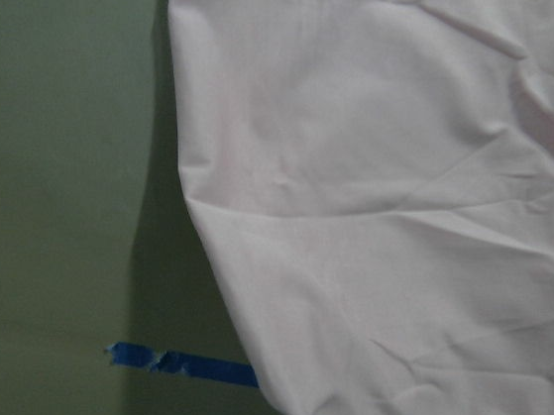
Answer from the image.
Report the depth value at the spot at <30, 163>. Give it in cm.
20.8 cm
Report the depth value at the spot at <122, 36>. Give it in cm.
22.0 cm
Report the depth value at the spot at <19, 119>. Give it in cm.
20.7 cm
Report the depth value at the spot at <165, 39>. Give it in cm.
22.4 cm
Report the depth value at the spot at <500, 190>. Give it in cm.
26.3 cm
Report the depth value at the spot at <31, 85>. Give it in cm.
20.9 cm
